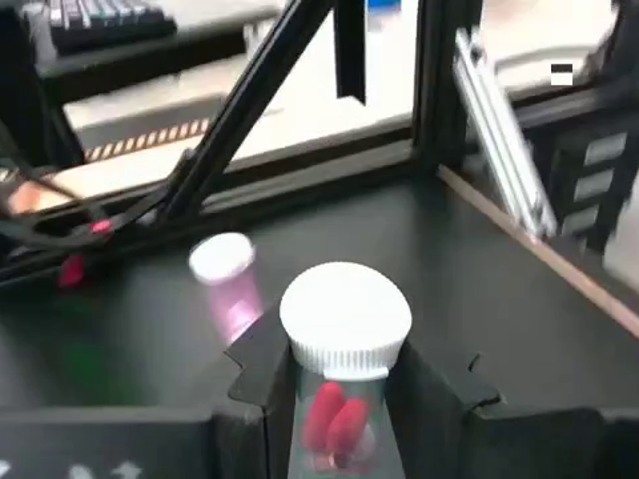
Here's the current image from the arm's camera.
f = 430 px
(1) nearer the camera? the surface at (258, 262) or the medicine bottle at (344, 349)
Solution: medicine bottle at (344, 349)
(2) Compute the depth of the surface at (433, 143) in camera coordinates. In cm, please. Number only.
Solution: 34.6
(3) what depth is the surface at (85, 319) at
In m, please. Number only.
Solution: 0.250
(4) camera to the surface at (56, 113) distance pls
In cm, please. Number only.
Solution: 56.9
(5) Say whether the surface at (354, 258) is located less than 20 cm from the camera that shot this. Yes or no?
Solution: no
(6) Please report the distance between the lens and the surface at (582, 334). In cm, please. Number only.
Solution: 22.5
